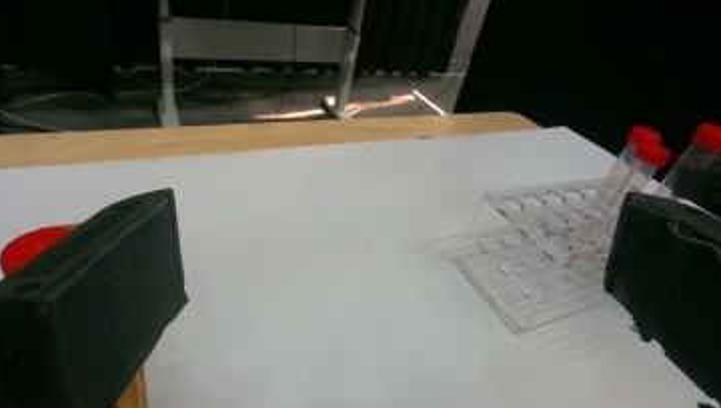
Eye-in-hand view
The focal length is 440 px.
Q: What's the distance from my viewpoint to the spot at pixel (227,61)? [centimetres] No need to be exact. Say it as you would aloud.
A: two hundred sixteen centimetres
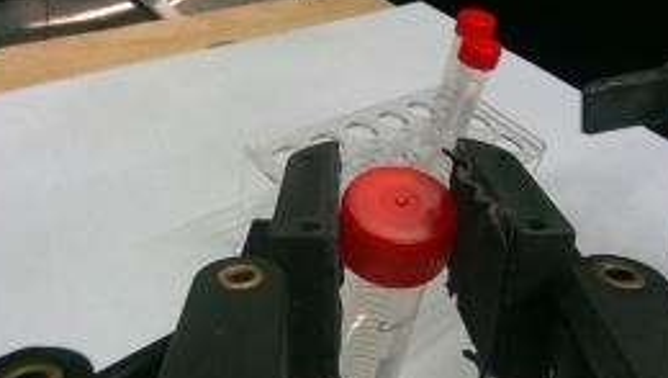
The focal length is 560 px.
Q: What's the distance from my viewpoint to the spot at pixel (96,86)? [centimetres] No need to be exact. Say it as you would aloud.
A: forty-one centimetres
